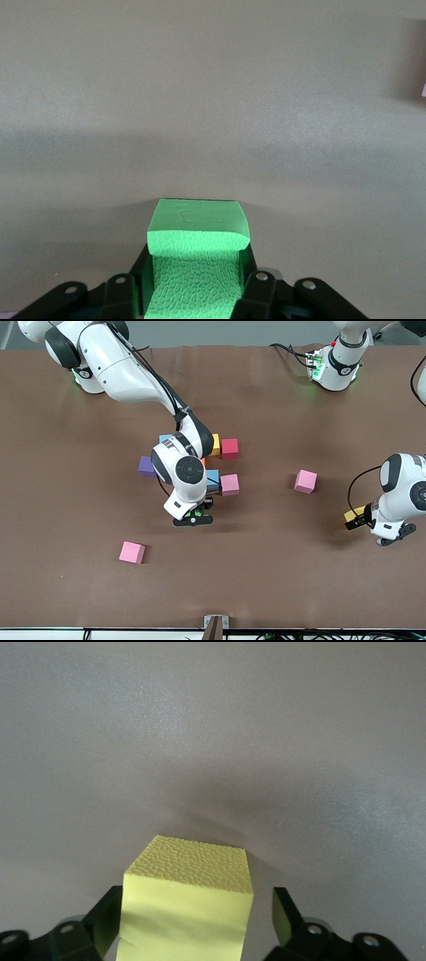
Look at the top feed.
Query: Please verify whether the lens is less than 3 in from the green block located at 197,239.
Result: No.
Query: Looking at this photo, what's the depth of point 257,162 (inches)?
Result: 8.0 in.
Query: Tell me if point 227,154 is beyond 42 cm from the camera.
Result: No.
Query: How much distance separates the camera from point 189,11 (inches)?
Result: 7.5 in.
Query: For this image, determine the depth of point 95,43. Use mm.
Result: 187 mm.
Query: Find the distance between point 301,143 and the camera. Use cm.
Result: 20.5 cm.
